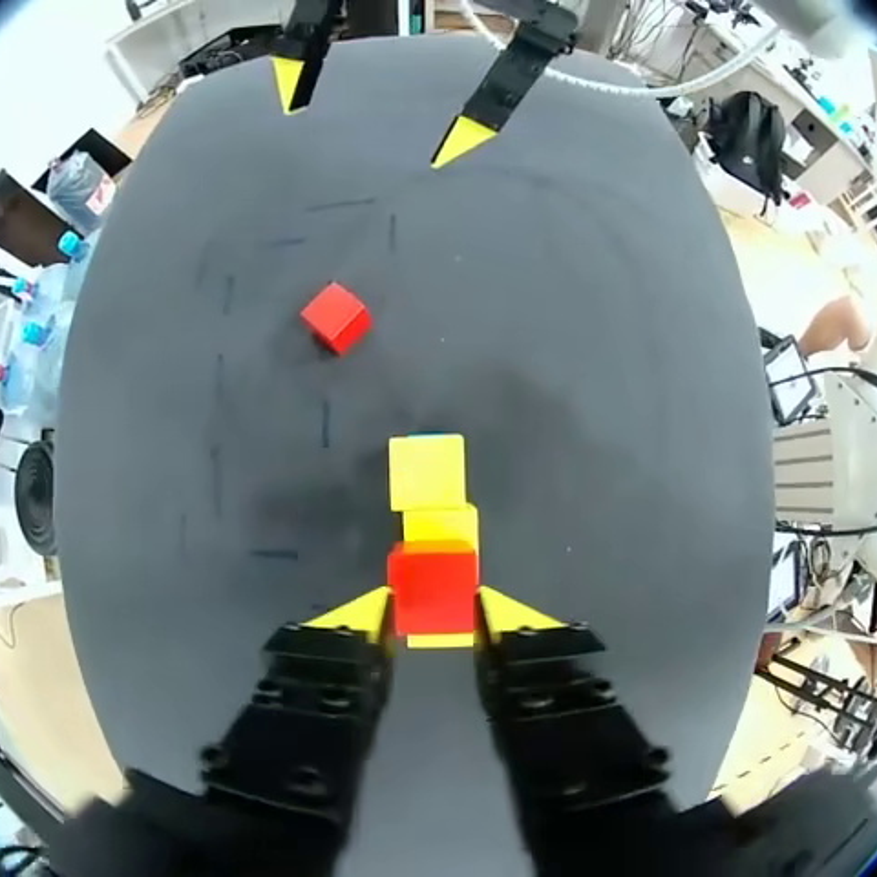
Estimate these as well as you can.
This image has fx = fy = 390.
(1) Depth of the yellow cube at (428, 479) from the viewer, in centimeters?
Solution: 15.5 cm.
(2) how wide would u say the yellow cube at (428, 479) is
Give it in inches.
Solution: 1.2 in.
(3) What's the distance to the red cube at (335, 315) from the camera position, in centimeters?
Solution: 22.3 cm.
